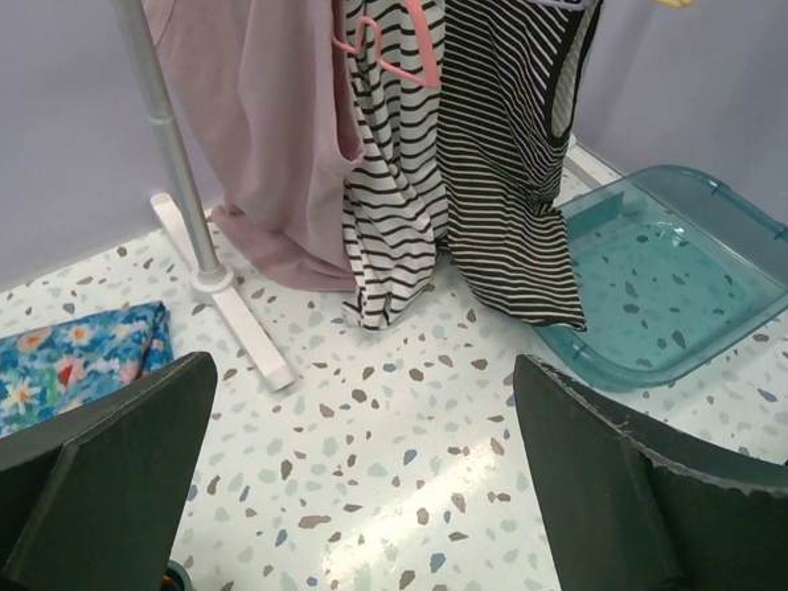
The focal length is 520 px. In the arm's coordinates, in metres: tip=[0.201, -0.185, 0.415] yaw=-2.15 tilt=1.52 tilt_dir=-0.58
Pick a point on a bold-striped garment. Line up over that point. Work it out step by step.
Bold-striped garment: at (513, 49)
Going straight down, the gripper lands at: (377, 588)
Offset right in the picture ≈ 0.131 m
Offset up in the picture ≈ 0.414 m
Picture right, in the arm's axes = (cos(yaw), sin(yaw)) = (cos(-2.15), sin(-2.15)) = (-0.547, -0.837)
Picture up, in the arm's axes = (-sin(yaw), cos(yaw)) = (0.837, -0.547)
Move = offset right * picture right + offset up * picture up = 0.131 * (-0.547, -0.837) + 0.414 * (0.837, -0.547) = (0.275, -0.336) m
New position = tip + move = (0.201, -0.185) + (0.275, -0.336) = (0.476, -0.521) m
Length of the move = sqrt(0.275^2 + (-0.336)^2) = 0.434 m
Lined up before the move (within 0.02 m)? 0.434 >= 0.02, so no
